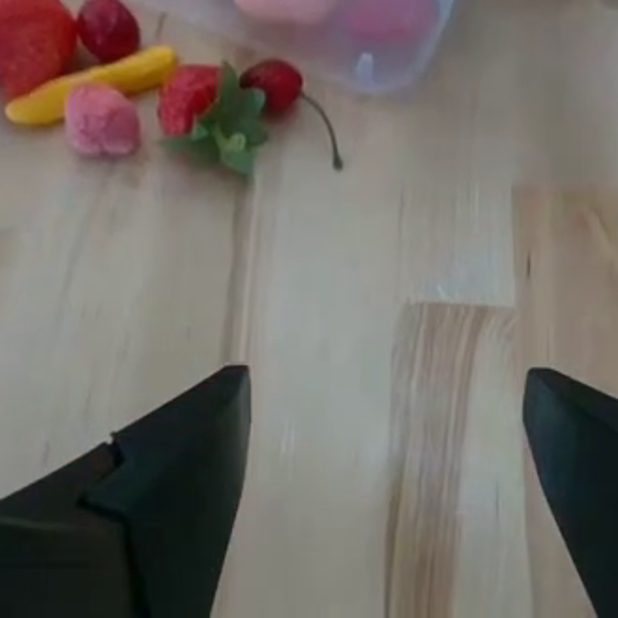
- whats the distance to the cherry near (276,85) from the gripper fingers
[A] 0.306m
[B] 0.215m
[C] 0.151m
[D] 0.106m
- [C] 0.151m
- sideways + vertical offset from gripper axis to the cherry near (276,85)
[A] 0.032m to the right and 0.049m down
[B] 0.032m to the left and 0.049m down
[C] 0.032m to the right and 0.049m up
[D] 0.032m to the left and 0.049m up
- [D] 0.032m to the left and 0.049m up
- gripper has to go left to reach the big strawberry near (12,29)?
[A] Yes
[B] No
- [A] Yes
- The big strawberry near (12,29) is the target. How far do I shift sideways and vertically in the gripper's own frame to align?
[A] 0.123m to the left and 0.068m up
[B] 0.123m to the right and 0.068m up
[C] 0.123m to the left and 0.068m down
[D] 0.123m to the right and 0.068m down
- [A] 0.123m to the left and 0.068m up
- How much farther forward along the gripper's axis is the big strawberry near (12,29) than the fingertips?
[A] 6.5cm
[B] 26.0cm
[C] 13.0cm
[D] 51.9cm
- [C] 13.0cm
